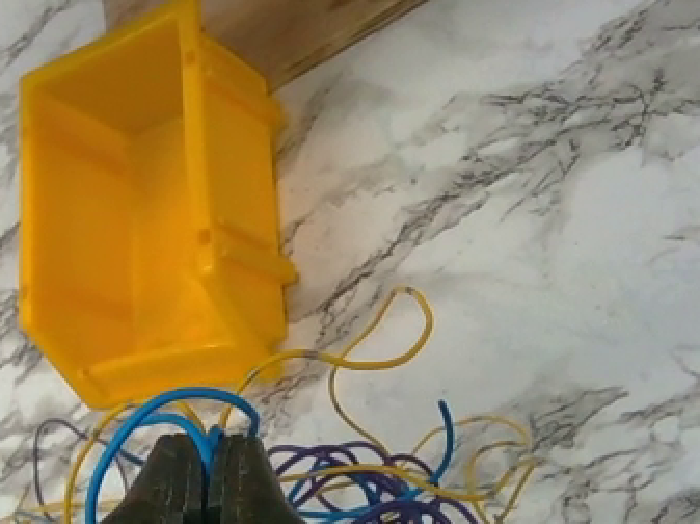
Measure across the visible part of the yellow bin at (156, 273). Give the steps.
True size ≈ 13.1 cm
Edge pixels: (22, 210), (275, 192)
Size in the image = √((275 - 22)² + (210 - 192)²) = 254 px
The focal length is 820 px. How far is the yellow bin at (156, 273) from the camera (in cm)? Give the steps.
Depth = focal length × true size / size in the image = 820 × 13.1 / 254 = 42.3 cm
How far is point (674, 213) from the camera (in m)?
0.325
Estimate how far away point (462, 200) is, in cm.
37.9
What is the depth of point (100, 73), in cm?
42.4
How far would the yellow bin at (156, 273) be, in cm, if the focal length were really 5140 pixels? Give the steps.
Depth = focal length × true size / size in the image = 5140 × 13.1 / 254 = 265.1 cm
